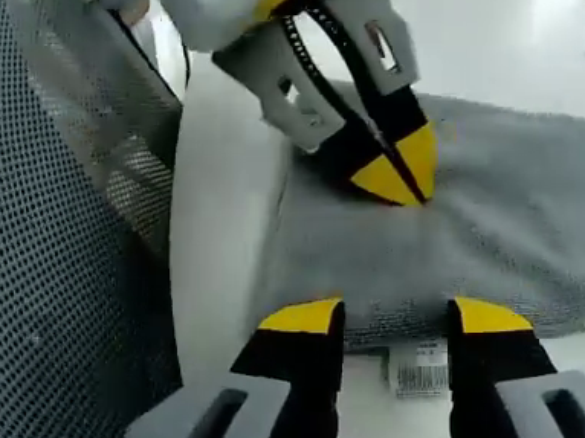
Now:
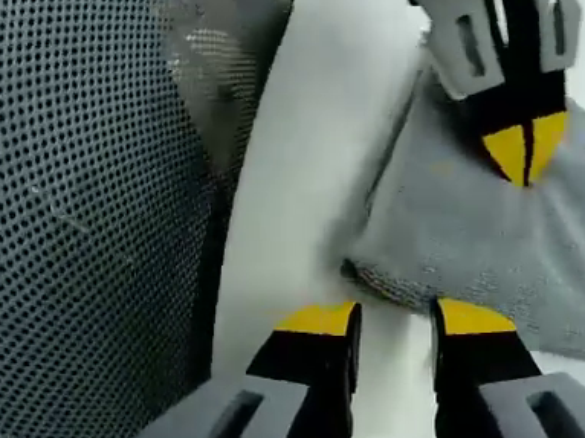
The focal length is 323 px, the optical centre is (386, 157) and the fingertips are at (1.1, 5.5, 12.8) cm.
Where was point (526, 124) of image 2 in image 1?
[389, 151]
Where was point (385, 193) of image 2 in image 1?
[276, 262]
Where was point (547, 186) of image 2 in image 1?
[447, 192]
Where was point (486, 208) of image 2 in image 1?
[377, 239]
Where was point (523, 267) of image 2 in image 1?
[443, 276]
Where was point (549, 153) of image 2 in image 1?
[431, 164]
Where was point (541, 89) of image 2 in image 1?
[392, 111]
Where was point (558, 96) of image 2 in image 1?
[415, 112]
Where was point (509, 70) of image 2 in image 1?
[350, 108]
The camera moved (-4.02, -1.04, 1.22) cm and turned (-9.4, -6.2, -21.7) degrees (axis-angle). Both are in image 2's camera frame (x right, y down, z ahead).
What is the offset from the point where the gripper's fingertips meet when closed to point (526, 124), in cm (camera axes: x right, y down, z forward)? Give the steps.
In image 1: (389, 151)
Lens distortion: too large to triangulate
Depth by eye ≈ 14.8 cm
Right of the camera ≈ 6.9 cm
Down from the camera ≈ -1.6 cm
From the fingertips = (right, down, depth) − fingertips = (6.9, -1.6, 14.8) − (1.1, 5.5, 12.8) = (5.8, -7.1, 2.0) cm
Would the fingertips close on that exact spot? no
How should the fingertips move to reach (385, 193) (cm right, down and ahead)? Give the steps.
In image 1: (276, 262)
Lens distortion: too large to triangulate
Depth by eye ≈ 14.4 cm
Right of the camera = (x − centre x) × depth ÷ focal length = (385 − 386) × 14.4 ÷ 323 = 0.0 cm
Down from the camera = (y − centre y) × depth ÷ focal length = (193 − 157) × 14.4 ÷ 323 = 1.6 cm
From the fingertips = (right, down, depth) − fingertips = (0.0, 1.6, 14.4) − (1.1, 5.5, 12.8) = (-1.1, -3.9, 1.6) cm
Would the fingertips close on that exact spot? no
